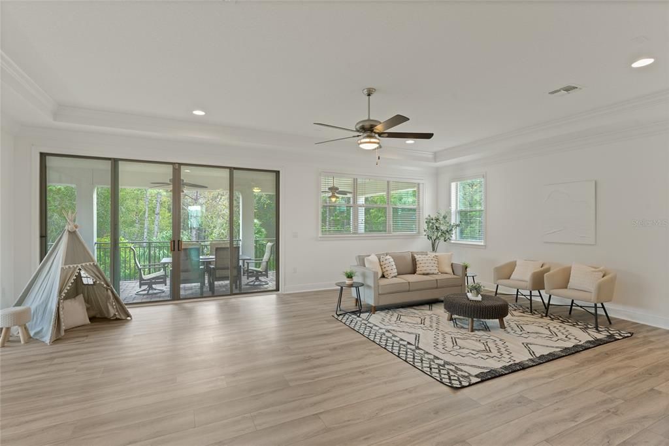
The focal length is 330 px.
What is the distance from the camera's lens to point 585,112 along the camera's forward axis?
4918 millimetres

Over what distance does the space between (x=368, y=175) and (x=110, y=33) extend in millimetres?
5636

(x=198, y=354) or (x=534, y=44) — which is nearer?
(x=534, y=44)

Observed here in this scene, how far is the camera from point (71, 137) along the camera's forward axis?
529cm

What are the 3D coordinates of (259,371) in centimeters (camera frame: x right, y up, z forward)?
(-73, -143, 322)

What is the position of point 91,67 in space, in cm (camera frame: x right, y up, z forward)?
(-258, 165, 354)

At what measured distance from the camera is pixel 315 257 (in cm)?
715

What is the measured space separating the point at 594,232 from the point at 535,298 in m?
1.59

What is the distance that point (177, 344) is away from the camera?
3.96 metres

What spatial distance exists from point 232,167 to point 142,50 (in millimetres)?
3301

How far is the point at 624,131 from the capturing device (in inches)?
197

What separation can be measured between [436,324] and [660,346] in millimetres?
2470

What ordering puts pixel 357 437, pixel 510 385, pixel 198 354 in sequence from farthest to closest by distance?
pixel 198 354, pixel 510 385, pixel 357 437

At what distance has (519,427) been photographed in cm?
234

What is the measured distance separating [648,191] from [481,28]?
157 inches

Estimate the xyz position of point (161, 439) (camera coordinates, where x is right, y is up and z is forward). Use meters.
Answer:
(-1.15, -1.44, 2.22)

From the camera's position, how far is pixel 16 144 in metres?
4.98

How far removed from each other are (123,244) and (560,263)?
7.55m

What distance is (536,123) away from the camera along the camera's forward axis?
5.51 meters

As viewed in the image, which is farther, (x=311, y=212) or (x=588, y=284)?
(x=311, y=212)

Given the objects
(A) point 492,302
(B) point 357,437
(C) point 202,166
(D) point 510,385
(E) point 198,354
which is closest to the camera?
(B) point 357,437

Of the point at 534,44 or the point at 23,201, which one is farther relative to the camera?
the point at 23,201

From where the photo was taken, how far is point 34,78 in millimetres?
3828
